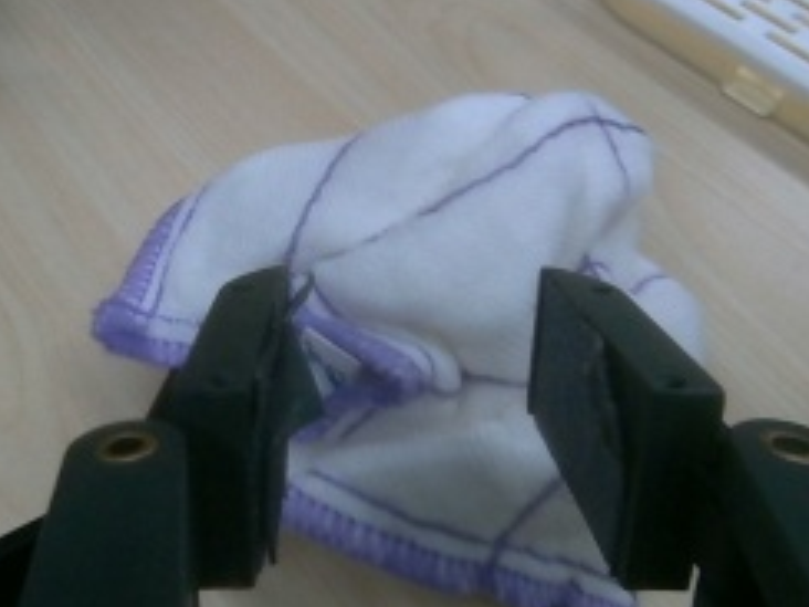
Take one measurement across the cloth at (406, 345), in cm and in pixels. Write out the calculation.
True span ~ 8.5 cm
Edges: (342, 547), (486, 95)
Span in pixels = sqrt((486 - 342)**2 + (547 - 95)**2) = 474 px
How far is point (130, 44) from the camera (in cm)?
24.7
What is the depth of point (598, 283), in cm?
9.4
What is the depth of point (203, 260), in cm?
15.9
